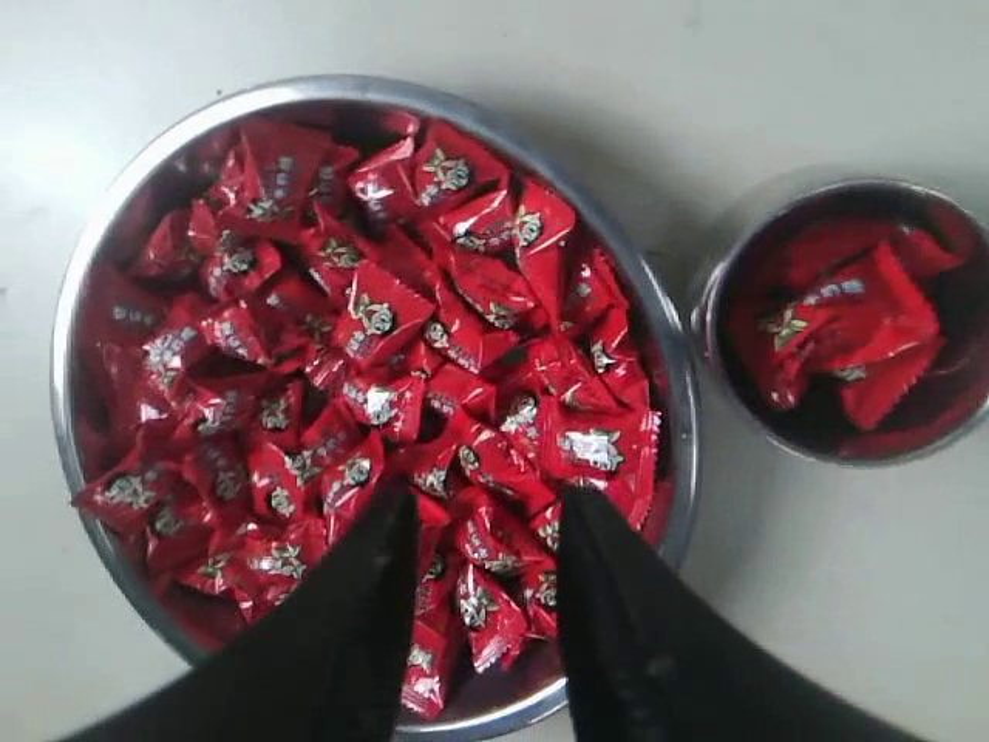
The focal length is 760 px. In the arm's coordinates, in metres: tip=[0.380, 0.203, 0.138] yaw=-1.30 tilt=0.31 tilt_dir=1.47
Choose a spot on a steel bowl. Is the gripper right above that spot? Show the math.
Steel bowl: at (492, 704)
Going straight down, the gripper lands at: (605, 343)
Error right in the image: about -0.031 m
Error up in the image: about -0.130 m
Image right, in the arm's axes = (cos(yaw), sin(yaw)) = (cos(-1.30), sin(-1.30)) = (0.267, -0.964)
Image up, in the arm's axes = (-sin(yaw), cos(yaw)) = (0.964, 0.267)
Move = error right * image right + error up * image up = -0.031 * (0.267, -0.964) + (-0.130) * (0.964, 0.267) = (-0.134, -0.005) m
Target = tip + move = (0.380, 0.203) + (-0.134, -0.005) = (0.246, 0.198) m
Distance to move = sqrt((-0.134)^2 + (-0.005)^2) = 0.134 m
Lined up (within 0.02 m)? 0.134 >= 0.02, so no
